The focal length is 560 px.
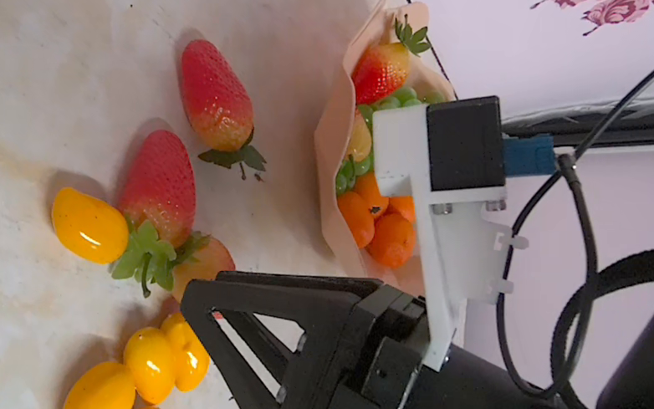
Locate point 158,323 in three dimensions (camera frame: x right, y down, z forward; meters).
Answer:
(-0.091, 0.059, 0.288)

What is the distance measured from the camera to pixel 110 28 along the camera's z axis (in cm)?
25.9

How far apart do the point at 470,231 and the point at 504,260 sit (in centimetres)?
1.6

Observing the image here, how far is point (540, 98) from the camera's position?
0.945 metres

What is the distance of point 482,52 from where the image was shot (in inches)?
32.98

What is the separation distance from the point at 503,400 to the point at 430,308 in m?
0.038

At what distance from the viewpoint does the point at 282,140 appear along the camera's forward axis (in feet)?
1.336

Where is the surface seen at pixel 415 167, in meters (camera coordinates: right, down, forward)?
(0.030, -0.013, 0.217)

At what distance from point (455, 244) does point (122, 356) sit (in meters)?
0.163

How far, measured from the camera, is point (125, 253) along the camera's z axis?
0.249 meters

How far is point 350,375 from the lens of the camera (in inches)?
7.82

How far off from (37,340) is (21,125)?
0.086m

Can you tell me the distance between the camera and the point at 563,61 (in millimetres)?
859

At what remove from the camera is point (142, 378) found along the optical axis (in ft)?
0.843

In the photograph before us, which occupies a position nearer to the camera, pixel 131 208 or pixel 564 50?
pixel 131 208

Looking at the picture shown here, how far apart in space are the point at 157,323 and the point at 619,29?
2.380 feet

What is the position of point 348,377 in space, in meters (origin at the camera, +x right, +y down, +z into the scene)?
(0.006, 0.056, 0.198)

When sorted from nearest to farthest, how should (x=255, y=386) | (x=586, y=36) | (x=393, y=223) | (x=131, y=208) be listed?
(x=255, y=386), (x=131, y=208), (x=393, y=223), (x=586, y=36)

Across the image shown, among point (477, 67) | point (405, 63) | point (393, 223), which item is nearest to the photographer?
point (405, 63)

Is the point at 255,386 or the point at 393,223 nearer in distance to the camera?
the point at 255,386

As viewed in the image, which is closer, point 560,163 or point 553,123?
point 560,163

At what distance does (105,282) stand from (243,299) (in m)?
0.076

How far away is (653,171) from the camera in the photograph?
92.9cm
